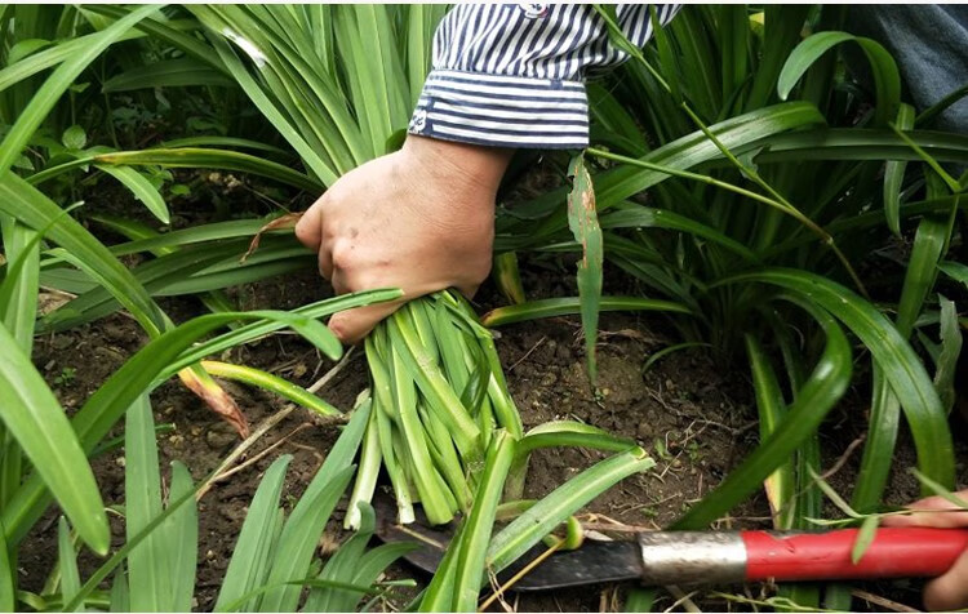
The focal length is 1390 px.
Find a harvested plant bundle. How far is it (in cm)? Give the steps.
Location: (433, 408)
Opposite edges: (427, 519), (443, 292)
Span in the image = √((443 - 427)² + (519 - 292)²) = 228 px
Real span ≈ 14.5 cm
Distance = focal length × real span / span in the image = 1390 × 14.5 / 228 = 88.4 cm
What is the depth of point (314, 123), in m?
0.991
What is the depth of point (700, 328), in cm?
101.2
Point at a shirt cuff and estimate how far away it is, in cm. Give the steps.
Location: (502, 111)
Opposite edges: (417, 105), (587, 116)
Span in the image = √((587 - 417)² + (116 - 105)²) = 170 px
Real span ≈ 10.7 cm
Distance = focal length × real span / span in the image = 1390 × 10.7 / 170 = 87.5 cm
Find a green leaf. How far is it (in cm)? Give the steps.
Location: (589, 256)
Opposite edges: (578, 155), (594, 382)
Span in the image = √((594 - 578)² + (382 - 155)²) = 228 px
Real span ≈ 13.6 cm
Distance = focal length × real span / span in the image = 1390 × 13.6 / 228 = 82.9 cm
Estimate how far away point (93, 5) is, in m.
0.961
